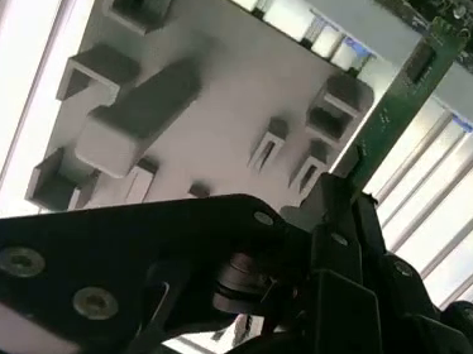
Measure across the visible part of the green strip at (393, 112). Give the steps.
Physical size ≈ 5.7 cm
Edges: (348, 177), (453, 28)
Apparent size = √((453 − 348)² + (177 − 28)²) = 182 px
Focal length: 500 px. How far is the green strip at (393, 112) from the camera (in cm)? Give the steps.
Depth = focal length × physical size / apparent size = 500 × 5.7 / 182 = 15.7 cm
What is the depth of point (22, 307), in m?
0.068
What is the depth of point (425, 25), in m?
0.246
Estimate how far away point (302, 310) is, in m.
0.097
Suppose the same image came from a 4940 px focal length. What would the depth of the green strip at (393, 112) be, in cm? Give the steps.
Depth = focal length × physical size / apparent size = 4940 × 5.7 / 182 = 154.7 cm
